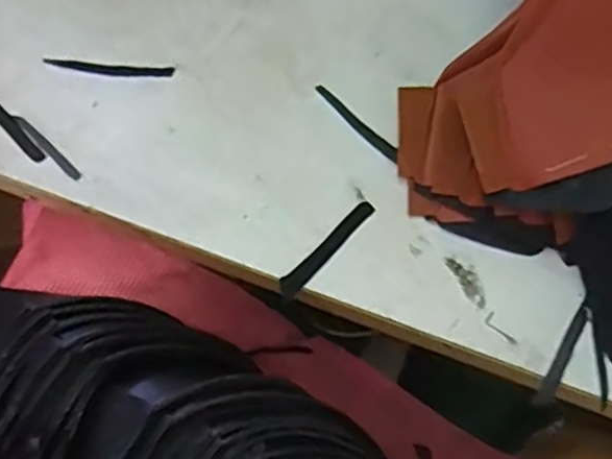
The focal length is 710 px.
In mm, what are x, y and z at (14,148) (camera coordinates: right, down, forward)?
(-157, -43, 375)

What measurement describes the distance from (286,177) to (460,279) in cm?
10.3

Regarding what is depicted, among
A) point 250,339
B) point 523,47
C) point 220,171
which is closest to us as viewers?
point 523,47

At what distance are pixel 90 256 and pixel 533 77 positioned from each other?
25.6cm

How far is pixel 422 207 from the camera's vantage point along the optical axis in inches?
14.21

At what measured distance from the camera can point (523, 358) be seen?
34.0cm

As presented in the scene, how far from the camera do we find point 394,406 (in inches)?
19.94

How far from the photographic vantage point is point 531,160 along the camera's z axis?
33.3 cm

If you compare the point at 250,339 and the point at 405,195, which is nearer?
the point at 405,195

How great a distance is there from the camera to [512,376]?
1.112ft

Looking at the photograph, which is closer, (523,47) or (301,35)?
(523,47)

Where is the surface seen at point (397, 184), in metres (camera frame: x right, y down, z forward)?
(0.047, -0.023, 0.363)

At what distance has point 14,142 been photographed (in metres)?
0.38

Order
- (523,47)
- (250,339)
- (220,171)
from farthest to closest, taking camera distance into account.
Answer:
(250,339) → (220,171) → (523,47)

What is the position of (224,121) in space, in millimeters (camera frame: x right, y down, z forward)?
(-44, -58, 381)

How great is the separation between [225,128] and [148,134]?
0.04 meters

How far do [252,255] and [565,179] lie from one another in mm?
154

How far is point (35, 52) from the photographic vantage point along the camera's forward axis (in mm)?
393

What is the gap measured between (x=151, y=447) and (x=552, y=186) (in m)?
0.22

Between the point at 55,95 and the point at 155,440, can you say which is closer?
the point at 155,440

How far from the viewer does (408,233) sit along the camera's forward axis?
0.36 m

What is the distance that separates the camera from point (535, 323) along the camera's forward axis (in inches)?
13.54

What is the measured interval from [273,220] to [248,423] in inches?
4.00
